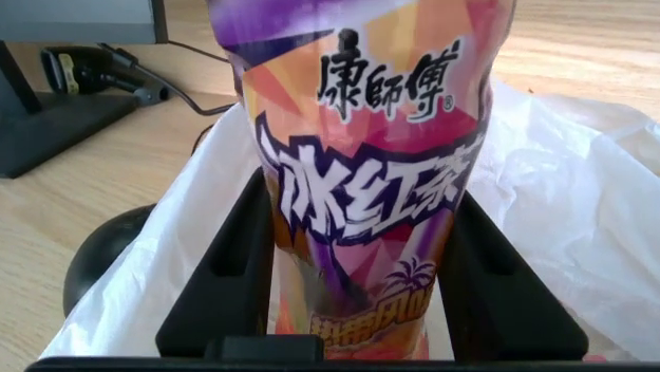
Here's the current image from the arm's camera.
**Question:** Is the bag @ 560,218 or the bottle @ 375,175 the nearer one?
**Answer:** bottle

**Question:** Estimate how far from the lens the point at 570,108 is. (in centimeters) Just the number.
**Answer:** 20.5

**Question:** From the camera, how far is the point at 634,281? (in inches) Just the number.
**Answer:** 6.7

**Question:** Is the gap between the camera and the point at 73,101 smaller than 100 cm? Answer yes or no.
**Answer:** yes

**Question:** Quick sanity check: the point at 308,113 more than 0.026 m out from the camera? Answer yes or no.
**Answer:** yes

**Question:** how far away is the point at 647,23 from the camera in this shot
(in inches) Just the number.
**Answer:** 11.3

